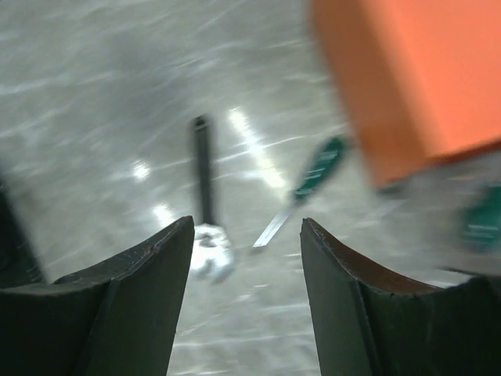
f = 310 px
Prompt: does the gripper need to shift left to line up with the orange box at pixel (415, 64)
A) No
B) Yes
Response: A) No

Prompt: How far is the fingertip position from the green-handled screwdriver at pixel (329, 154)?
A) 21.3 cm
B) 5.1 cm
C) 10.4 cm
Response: A) 21.3 cm

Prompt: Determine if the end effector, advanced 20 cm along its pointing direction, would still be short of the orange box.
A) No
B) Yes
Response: A) No

